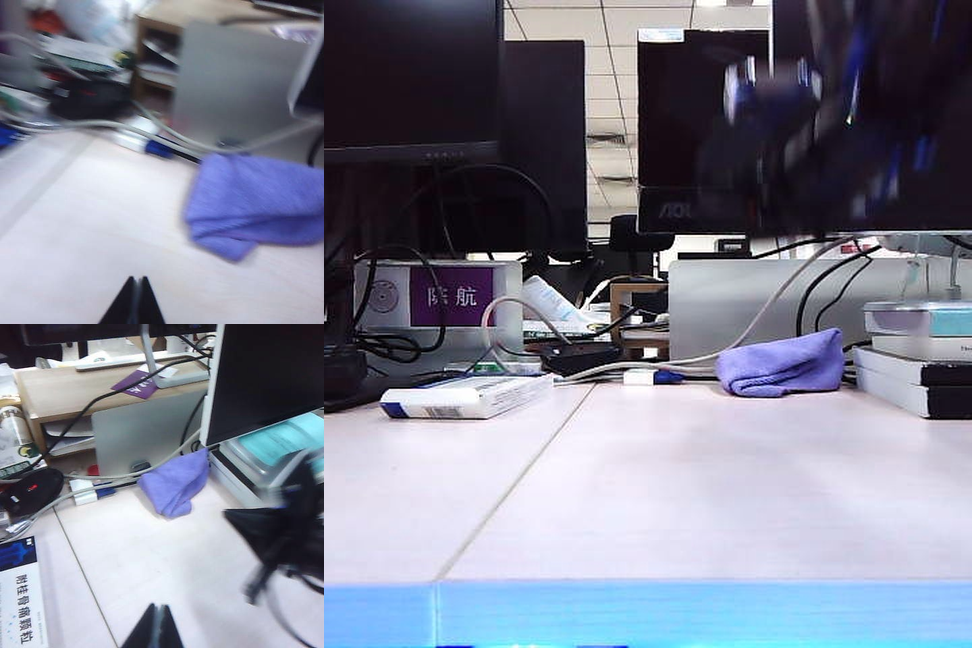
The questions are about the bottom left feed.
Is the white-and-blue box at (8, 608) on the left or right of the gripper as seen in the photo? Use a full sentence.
For alignment with the white-and-blue box at (8, 608), the direction of travel is left.
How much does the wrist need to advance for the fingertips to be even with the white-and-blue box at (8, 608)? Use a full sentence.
The forward distance from the fingertips along the tool axis to the white-and-blue box at (8, 608) is 21 centimetres.
